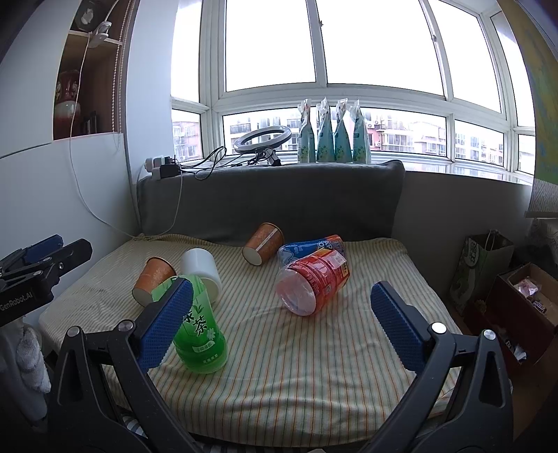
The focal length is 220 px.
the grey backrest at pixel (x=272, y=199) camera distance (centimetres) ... 55.8
